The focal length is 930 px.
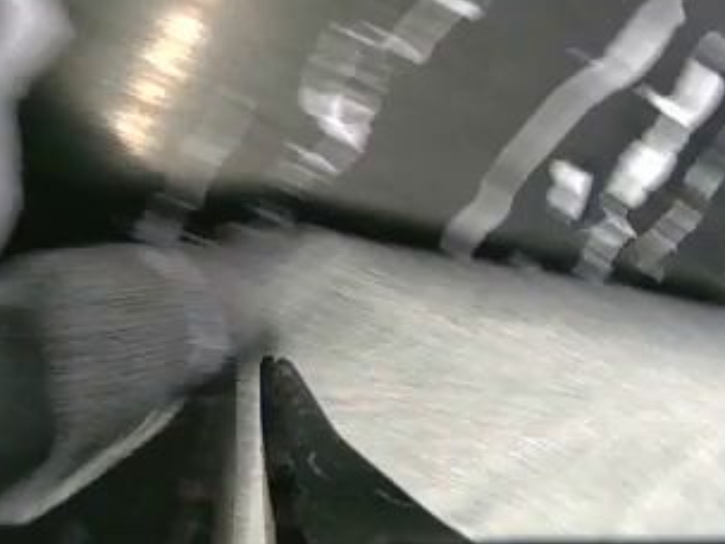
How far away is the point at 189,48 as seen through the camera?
4.40 inches

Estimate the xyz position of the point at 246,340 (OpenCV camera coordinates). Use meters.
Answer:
(-0.018, 0.011, 0.147)

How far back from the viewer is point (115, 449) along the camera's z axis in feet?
0.432

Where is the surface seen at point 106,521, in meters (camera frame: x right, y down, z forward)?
(-0.022, 0.022, 0.079)

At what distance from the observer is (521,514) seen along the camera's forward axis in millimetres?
254

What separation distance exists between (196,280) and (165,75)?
0.108 feet

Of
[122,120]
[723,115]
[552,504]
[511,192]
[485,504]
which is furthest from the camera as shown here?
[552,504]

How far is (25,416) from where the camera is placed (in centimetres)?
12.5

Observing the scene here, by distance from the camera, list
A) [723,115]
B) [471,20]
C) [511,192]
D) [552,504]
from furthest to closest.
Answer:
[552,504], [723,115], [511,192], [471,20]

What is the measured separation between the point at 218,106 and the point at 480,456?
0.420 ft

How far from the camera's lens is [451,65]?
0.459ft

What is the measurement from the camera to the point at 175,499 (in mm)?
86

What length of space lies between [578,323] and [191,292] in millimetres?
105

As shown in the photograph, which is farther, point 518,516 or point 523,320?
point 518,516

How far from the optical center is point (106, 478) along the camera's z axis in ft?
0.296

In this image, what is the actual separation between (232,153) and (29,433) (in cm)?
4.8

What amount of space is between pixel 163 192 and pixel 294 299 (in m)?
0.034

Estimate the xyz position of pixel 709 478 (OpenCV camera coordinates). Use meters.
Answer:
(0.116, 0.069, 0.327)

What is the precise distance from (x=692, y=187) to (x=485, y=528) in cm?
10.2

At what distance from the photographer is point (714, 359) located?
0.262 m

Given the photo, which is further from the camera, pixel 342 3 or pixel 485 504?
pixel 485 504

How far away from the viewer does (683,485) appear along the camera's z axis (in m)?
0.316

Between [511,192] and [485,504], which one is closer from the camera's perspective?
[511,192]
